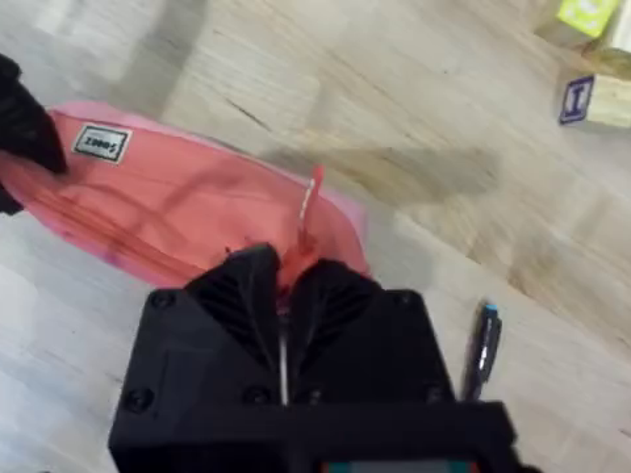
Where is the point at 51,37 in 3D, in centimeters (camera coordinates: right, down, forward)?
(-17.7, -13.4, 30.9)

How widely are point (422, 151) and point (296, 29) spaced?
0.393 feet

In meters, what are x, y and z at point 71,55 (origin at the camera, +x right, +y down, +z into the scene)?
(-0.164, -0.122, 0.311)

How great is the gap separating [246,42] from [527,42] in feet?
0.628

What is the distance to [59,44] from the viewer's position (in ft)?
1.015

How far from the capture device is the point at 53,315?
1.080ft

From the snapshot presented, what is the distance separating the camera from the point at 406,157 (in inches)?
13.31

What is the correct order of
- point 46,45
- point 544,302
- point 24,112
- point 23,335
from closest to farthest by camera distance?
point 24,112 < point 46,45 < point 23,335 < point 544,302

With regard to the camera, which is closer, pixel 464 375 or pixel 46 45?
pixel 46 45

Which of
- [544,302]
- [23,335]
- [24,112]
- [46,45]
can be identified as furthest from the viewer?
[544,302]

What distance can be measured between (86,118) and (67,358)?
0.172 m

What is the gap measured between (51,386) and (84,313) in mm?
60

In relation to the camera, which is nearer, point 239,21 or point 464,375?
point 239,21

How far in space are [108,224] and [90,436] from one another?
0.197 meters

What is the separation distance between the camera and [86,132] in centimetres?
26.8

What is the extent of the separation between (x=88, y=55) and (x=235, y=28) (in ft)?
0.331

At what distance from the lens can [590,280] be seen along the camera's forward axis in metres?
0.360

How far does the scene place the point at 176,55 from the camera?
31.7 centimetres

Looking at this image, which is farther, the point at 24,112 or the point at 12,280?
the point at 12,280

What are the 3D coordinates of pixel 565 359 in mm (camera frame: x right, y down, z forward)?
(181, 90, 365)

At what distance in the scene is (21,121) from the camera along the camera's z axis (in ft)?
0.741

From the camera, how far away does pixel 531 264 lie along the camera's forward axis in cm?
35.5

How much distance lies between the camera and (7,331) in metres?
0.328
